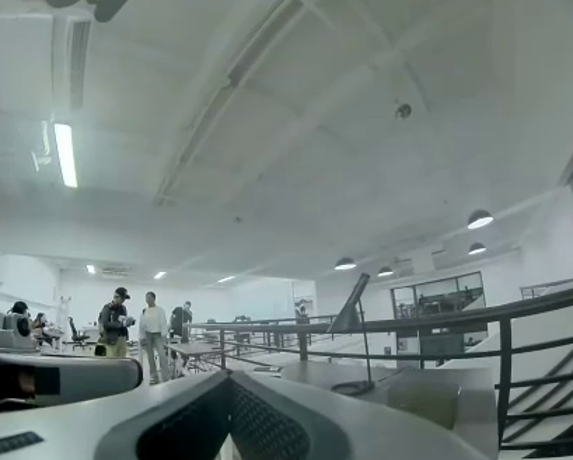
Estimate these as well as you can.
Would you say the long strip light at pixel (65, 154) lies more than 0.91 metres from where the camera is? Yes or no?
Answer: yes
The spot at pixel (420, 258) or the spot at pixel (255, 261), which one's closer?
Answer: spot at pixel (255, 261)
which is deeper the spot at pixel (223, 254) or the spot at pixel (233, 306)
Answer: spot at pixel (233, 306)
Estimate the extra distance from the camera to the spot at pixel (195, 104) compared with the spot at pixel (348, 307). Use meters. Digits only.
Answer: 1.34
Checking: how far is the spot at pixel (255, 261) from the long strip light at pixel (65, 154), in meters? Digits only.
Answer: 4.14
